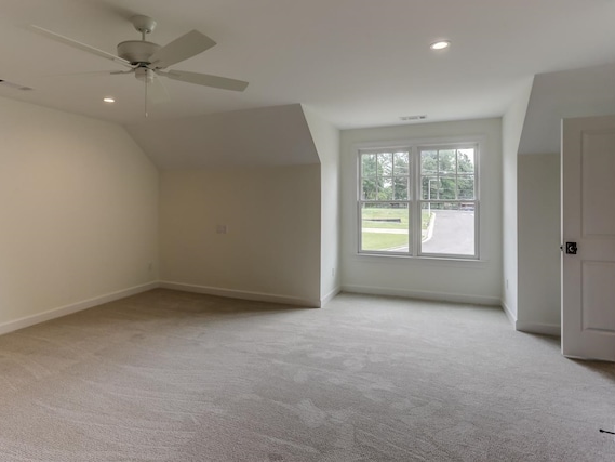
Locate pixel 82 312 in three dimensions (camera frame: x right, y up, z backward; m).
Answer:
(-2.90, -1.04, -4.50)

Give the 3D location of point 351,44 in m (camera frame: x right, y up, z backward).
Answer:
(0.31, 1.33, -2.58)

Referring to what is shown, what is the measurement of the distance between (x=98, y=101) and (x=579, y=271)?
5068 mm

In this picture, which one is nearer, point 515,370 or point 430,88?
point 515,370

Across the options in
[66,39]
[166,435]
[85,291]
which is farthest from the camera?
[85,291]

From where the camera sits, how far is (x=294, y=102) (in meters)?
4.03

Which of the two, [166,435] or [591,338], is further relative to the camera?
[591,338]

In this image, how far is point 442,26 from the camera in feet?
7.71

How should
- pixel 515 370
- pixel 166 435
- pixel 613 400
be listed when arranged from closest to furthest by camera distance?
1. pixel 166 435
2. pixel 613 400
3. pixel 515 370

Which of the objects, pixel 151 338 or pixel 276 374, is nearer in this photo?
pixel 276 374

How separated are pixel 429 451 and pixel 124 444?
173 centimetres

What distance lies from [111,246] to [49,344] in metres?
1.88

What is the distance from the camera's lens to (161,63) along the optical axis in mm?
2159

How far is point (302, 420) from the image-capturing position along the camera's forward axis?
229 cm

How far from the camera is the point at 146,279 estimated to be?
5.67m

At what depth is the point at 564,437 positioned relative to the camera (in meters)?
2.18

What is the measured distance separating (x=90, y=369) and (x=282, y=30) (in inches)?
119

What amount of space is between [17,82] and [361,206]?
14.5 ft

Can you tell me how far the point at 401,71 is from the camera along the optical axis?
316 cm

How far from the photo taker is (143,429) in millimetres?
2160

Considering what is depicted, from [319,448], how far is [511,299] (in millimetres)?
3314

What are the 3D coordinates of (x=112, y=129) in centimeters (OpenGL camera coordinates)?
(-277, 145, -499)

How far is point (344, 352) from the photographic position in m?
3.37
